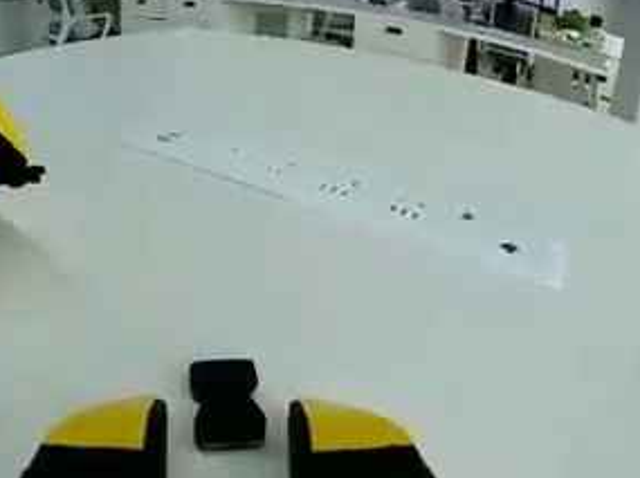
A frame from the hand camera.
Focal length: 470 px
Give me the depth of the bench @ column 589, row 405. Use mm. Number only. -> 148
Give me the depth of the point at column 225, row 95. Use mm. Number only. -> 428
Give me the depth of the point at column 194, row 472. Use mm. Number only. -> 113
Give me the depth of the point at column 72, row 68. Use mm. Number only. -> 497
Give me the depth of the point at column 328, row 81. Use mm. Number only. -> 526
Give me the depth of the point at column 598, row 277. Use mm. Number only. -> 225
